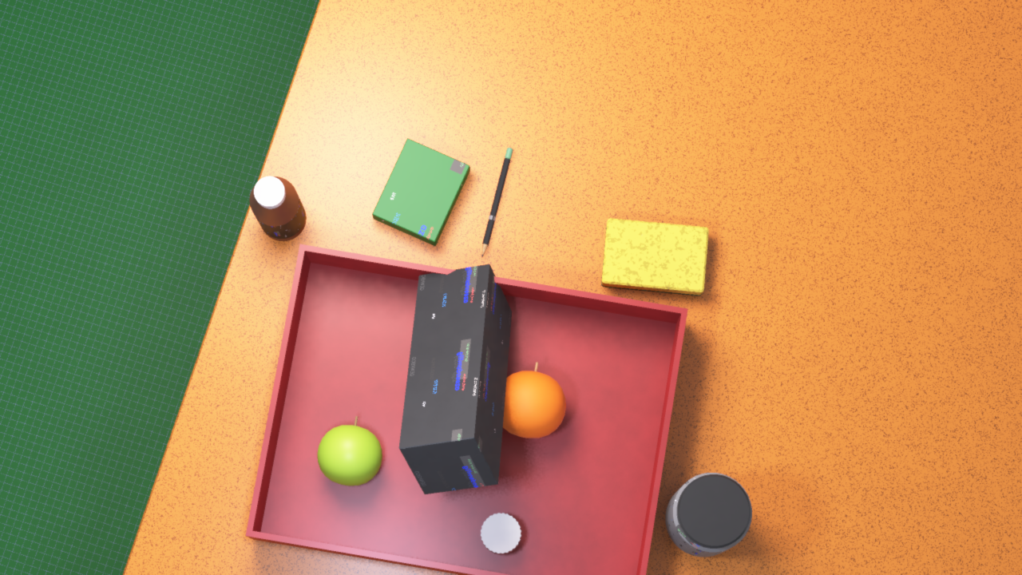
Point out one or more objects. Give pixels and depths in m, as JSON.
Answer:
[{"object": "box", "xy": [421, 192], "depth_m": 2.395}, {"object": "cap", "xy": [501, 533], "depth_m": 2.334}]

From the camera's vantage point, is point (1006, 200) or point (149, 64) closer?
point (1006, 200)

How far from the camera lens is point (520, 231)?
7.930 feet

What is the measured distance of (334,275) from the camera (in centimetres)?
240.6

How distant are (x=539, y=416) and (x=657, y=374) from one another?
5.93 inches

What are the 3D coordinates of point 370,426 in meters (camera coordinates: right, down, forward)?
(-0.145, 0.144, 2.381)

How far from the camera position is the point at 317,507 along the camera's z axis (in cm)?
236.8

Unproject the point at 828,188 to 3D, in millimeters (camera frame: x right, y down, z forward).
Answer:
(335, -105, 2425)

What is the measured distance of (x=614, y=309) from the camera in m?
2.375

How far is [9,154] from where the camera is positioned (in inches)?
127.25

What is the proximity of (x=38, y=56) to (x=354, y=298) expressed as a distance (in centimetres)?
104.8

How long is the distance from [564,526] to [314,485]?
0.262 metres

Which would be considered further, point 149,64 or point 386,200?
point 149,64

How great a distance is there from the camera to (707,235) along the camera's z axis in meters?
2.389

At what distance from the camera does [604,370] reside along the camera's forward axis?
94.11 inches

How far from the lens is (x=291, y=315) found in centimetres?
232.7

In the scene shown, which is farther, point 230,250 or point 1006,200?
point 230,250

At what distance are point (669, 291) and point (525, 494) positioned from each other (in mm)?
259
